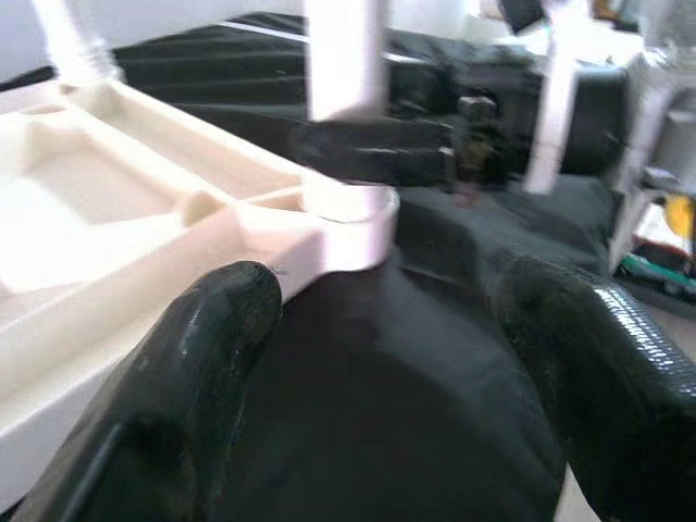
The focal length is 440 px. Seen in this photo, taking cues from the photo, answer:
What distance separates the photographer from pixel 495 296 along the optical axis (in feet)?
0.34

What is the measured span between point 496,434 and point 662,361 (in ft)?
0.50

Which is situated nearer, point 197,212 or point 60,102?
point 197,212

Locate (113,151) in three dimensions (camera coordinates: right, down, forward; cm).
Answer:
(-17.9, -8.1, 33.2)

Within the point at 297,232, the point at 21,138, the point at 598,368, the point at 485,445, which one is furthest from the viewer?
the point at 21,138

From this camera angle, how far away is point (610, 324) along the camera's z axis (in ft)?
0.22

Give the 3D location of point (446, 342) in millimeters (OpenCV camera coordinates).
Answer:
(51, 45, 235)

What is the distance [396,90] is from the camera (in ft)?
0.69

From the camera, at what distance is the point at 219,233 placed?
0.24 metres

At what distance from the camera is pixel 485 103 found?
0.17 meters

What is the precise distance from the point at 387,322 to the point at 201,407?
188mm

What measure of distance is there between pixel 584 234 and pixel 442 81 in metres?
0.18

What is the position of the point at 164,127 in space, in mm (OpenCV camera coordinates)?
(-147, -104, 350)

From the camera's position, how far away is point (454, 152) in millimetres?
172

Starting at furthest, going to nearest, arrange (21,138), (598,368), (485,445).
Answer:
(21,138) > (485,445) > (598,368)

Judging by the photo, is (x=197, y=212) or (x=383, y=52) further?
(x=197, y=212)

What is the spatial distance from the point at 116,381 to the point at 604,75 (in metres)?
0.18

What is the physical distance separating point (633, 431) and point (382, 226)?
0.644 feet

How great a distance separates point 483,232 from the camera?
0.31 m

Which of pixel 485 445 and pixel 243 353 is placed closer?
pixel 243 353

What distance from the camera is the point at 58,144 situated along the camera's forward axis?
1.124 ft

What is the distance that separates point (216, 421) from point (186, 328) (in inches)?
0.58

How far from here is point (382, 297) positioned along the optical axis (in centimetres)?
25.9
